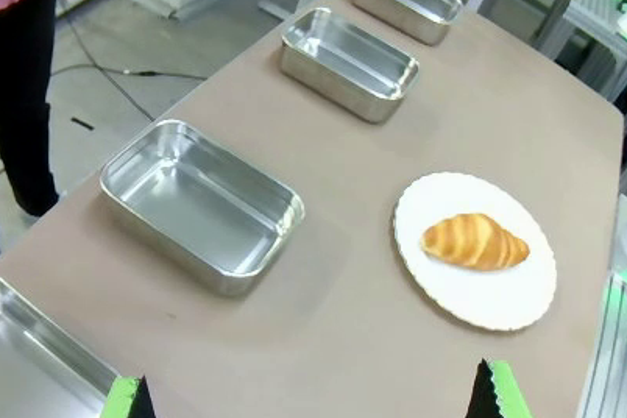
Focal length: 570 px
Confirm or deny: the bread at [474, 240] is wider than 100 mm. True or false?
false

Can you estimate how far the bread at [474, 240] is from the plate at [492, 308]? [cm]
7.9

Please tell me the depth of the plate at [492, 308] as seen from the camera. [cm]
60.2

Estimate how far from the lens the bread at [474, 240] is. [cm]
61.1

